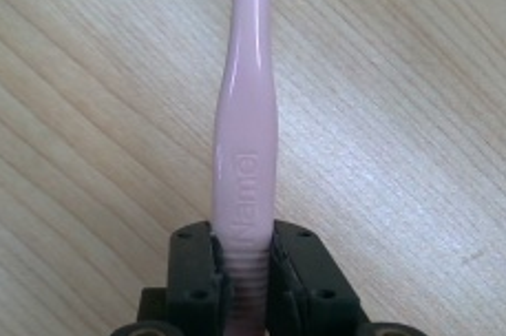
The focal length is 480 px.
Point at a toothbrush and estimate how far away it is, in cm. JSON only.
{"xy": [246, 116], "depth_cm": 9.2}
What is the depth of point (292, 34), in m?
0.150
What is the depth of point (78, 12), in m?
0.154
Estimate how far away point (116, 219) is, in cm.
15.7
